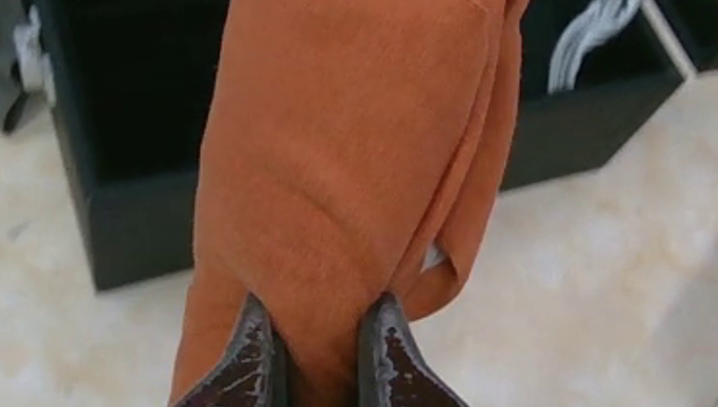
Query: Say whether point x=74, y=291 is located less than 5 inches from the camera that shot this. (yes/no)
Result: No.
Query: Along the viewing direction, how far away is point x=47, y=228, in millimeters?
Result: 331 millimeters.
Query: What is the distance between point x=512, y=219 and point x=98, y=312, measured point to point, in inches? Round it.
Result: 7 inches.
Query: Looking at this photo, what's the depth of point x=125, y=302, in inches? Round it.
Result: 13 inches.
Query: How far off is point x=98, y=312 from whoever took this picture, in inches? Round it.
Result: 13 inches.
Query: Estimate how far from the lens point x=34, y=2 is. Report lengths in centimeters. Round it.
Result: 29 centimeters.
